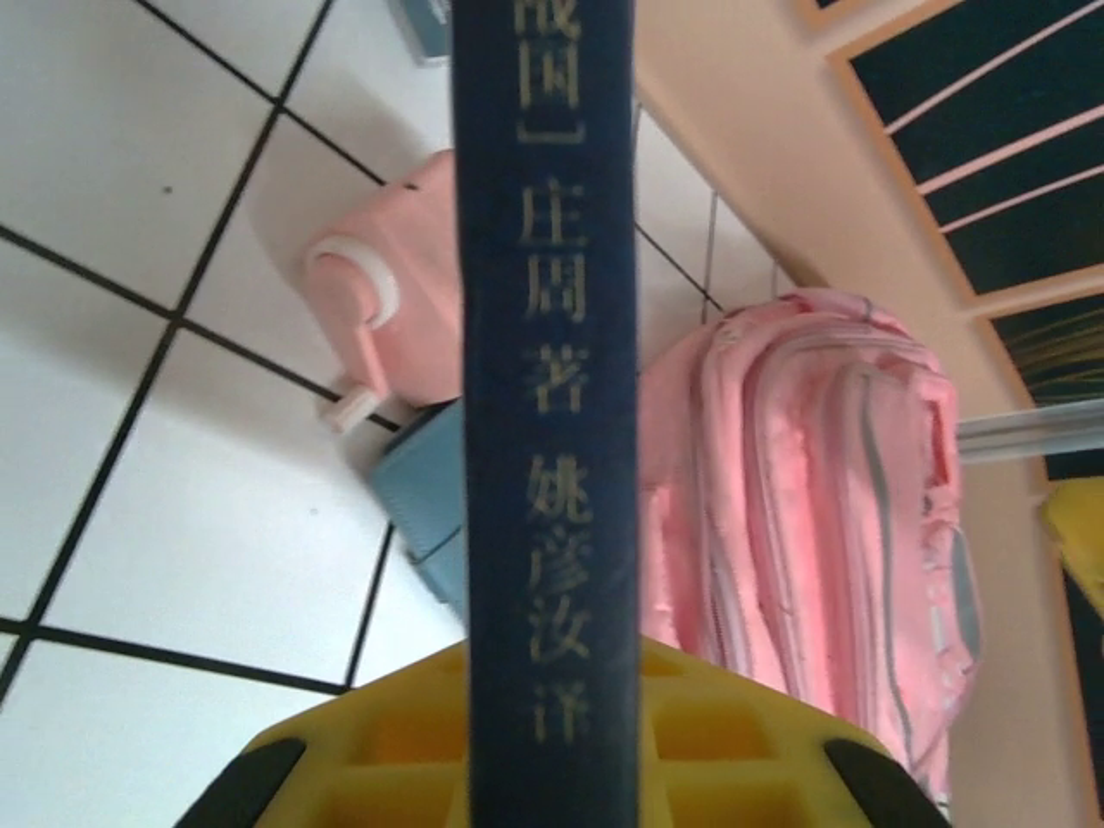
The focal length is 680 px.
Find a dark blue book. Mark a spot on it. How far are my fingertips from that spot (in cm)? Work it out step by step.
Where the fingertips would meet: pixel (558, 666), depth: about 9.4 cm
Dark blue book: pixel (542, 69), depth: about 4.9 cm
Ahead = object depth - fingertip depth = 4.9 - 9.4 = -4.5 cm
Right of the fingertips: about -0.2 cm
Down from the fingertips: about -6.0 cm
Total distance = sqrt(ahead^2 + right^2 + down^2) = sqrt((-4.5)^2 + (-0.2)^2 + (-6.0)^2) = 7.5 cm
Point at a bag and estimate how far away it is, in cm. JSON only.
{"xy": [806, 561], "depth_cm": 33.3}
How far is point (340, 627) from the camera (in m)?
0.245
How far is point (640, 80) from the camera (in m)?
0.479
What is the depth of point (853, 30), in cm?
44.2
